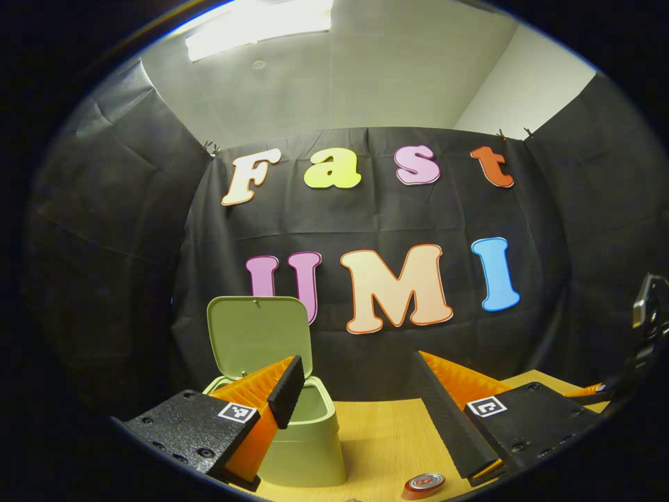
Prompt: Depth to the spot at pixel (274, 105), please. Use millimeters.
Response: Looks like 1646 mm.

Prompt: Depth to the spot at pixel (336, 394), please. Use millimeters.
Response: Looks like 620 mm.

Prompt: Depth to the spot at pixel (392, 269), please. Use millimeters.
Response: Looks like 687 mm.

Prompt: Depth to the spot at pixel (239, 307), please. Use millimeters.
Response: Looks like 360 mm.

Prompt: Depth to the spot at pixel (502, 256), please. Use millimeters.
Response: Looks like 604 mm.

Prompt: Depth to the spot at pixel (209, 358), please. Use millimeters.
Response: Looks like 699 mm.

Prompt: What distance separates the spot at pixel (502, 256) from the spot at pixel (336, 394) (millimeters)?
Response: 790 mm

